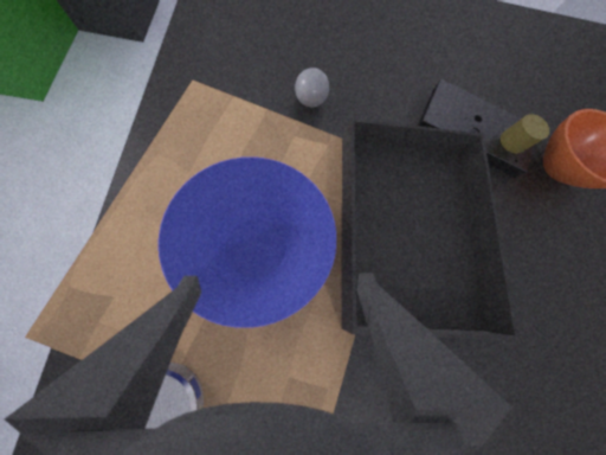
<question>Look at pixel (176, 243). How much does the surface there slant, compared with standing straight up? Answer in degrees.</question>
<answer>30°.</answer>
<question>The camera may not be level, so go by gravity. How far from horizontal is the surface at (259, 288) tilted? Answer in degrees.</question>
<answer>48°.</answer>
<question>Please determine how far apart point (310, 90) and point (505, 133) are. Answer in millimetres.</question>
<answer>319 mm.</answer>
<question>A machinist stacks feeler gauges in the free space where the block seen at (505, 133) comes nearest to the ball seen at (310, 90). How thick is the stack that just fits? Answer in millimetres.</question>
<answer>159 mm.</answer>
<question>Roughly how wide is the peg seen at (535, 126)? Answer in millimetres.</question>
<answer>43 mm.</answer>
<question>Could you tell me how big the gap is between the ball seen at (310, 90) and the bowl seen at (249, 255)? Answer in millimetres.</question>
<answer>148 mm.</answer>
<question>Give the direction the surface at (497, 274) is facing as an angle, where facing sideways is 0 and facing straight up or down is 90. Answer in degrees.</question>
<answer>1°.</answer>
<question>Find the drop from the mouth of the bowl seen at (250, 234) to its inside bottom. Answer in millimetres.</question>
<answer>73 mm.</answer>
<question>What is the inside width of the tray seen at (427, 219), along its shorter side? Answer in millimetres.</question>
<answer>192 mm.</answer>
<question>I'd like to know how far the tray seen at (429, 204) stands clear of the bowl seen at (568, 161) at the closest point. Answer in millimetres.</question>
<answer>121 mm.</answer>
